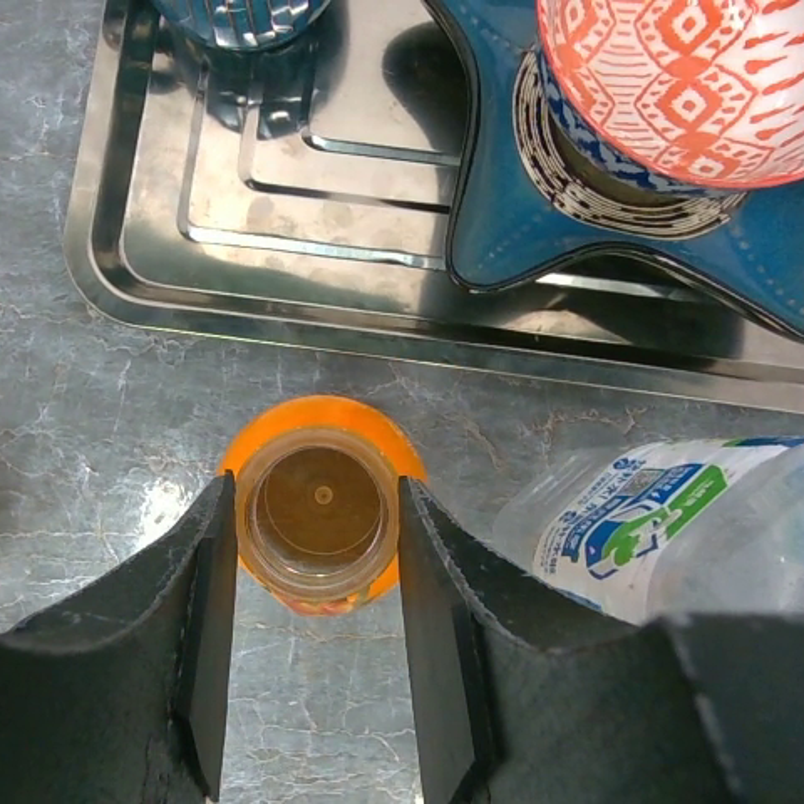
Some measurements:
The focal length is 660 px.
[request] Say left or right: where is the blue mug seen at (223, 24) relative to the gripper in the picture?
[reply] left
[request] If the gripper wants to steer clear of the metal tray seen at (260, 196), which way should it move laterally?
[reply] right
[request] In the image, going from the blue mug seen at (223, 24) to the metal tray seen at (260, 196), is the direction up or down?
[reply] down
